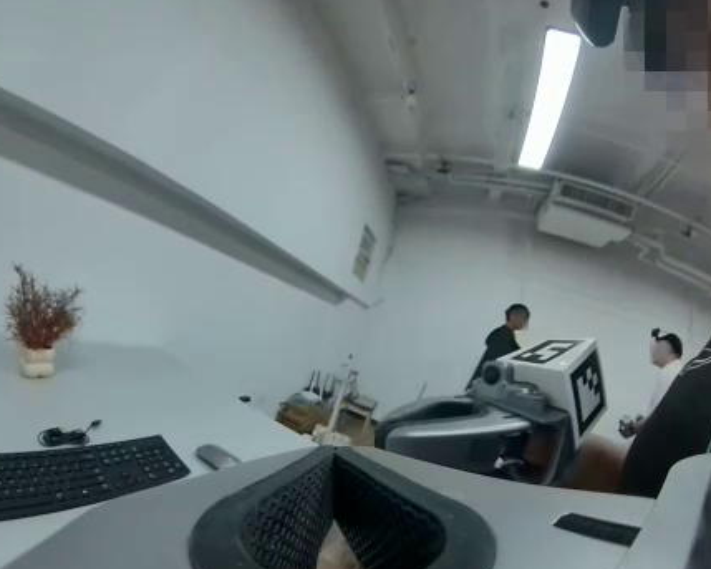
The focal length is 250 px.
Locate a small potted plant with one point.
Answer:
(40, 324)

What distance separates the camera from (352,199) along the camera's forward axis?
7.476 ft

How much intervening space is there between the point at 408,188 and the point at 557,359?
3.382 m

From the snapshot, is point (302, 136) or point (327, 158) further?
point (327, 158)

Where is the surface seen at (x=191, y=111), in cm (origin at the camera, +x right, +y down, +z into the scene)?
(-64.6, -74.8, 83.5)

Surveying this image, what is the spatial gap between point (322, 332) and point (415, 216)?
6.722 feet

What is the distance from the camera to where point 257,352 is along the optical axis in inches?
65.97

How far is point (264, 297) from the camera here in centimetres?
166.3

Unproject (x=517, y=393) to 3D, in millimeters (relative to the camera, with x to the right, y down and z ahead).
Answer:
(128, 79, 166)

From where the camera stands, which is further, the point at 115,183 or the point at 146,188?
the point at 146,188

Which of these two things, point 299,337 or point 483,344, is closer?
point 299,337

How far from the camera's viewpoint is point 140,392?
1.726ft

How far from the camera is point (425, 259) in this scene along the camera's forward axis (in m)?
3.220

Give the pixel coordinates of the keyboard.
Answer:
[53, 476]

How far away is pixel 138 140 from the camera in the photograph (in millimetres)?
673

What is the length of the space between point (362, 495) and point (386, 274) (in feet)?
10.833

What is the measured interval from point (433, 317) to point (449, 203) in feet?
5.103

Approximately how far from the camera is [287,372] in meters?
2.068

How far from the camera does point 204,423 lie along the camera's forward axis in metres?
0.520
